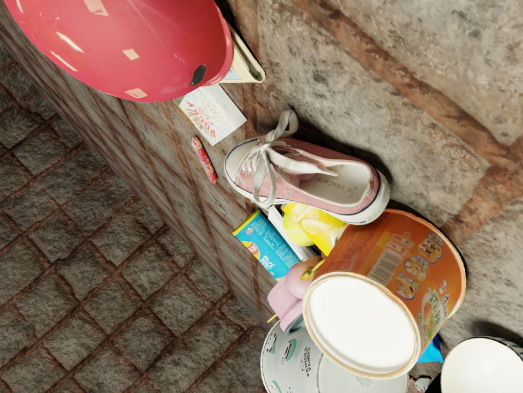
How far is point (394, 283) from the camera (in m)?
0.453
